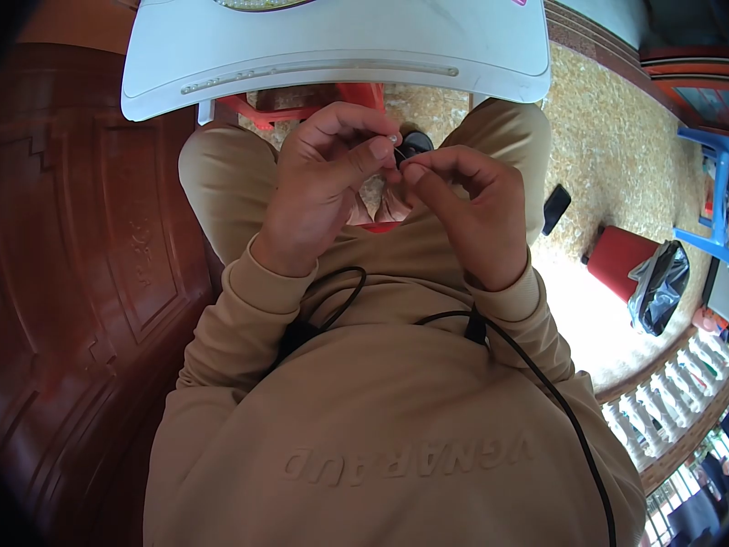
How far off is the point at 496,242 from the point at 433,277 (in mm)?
170

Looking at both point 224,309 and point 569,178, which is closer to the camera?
point 224,309

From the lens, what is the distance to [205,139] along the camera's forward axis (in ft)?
1.076

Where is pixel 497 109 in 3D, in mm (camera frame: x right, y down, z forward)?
(192, -239, 323)

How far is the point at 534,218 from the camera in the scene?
348 millimetres

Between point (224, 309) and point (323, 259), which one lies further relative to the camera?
point (323, 259)

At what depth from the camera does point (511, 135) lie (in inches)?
12.33

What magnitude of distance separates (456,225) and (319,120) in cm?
12.2

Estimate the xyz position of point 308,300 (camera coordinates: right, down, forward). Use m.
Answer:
(-0.072, 0.036, 0.358)

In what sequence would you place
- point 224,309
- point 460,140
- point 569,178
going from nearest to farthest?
point 224,309 < point 460,140 < point 569,178

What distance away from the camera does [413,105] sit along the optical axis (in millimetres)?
671

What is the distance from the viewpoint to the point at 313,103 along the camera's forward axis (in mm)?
676

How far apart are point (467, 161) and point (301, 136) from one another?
4.75 inches

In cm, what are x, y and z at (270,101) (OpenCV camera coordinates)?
(-27.7, -49.0, 66.3)

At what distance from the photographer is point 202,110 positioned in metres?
0.462

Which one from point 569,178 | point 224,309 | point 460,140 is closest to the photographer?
point 224,309

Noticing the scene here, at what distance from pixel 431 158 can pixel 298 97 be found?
0.668 meters

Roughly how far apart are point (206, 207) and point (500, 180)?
37.2 centimetres

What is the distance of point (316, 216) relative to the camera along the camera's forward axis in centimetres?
18.6

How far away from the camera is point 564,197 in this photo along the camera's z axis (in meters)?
0.747

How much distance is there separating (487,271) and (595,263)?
945mm

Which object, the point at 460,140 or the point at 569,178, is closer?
the point at 460,140

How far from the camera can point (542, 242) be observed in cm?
82.1
